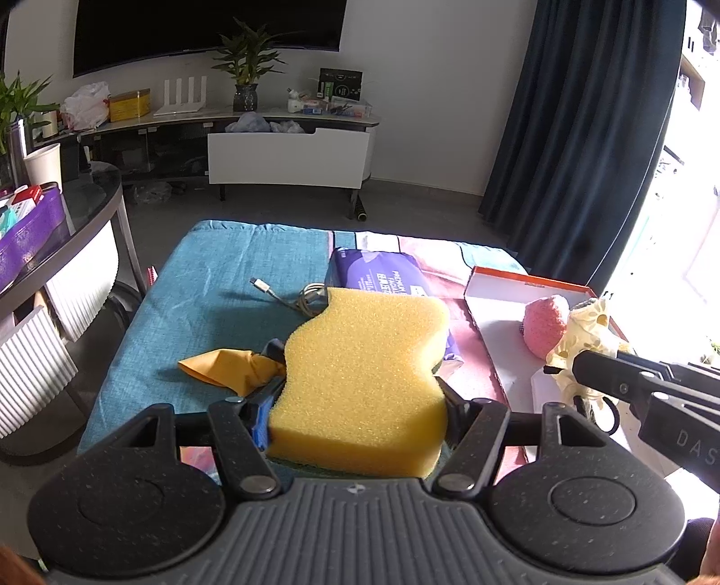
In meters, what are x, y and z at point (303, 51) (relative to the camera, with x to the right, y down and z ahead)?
(-0.250, -1.157, 1.183)

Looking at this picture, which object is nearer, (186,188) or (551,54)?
(551,54)

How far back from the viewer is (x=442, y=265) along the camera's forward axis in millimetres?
505

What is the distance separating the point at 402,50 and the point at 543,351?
5.036ft

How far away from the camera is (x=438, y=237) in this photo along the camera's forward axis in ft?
4.744

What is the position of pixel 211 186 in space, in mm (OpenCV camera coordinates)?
(-753, -619, 1525)

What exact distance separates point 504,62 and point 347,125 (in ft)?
3.209

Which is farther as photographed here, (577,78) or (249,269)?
(577,78)

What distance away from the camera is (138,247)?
3.604 ft

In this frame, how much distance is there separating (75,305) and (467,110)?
1.783 metres

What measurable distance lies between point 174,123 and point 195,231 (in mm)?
943

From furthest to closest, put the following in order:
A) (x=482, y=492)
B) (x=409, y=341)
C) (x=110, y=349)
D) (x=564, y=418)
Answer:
(x=110, y=349), (x=409, y=341), (x=564, y=418), (x=482, y=492)

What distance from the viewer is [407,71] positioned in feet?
4.291

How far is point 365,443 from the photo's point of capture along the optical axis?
105 millimetres

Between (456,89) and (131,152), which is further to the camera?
(456,89)

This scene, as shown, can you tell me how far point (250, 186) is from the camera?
1.568 metres

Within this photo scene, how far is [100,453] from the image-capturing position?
5.8 centimetres

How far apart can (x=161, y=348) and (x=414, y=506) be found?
33.8cm

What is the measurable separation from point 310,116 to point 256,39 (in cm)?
42.4

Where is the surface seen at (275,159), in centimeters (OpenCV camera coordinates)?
(-30.3, -54.0, 112.3)

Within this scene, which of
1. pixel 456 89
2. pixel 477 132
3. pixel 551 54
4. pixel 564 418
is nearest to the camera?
pixel 564 418

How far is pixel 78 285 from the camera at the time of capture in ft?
1.478

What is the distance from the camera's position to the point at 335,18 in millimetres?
1061
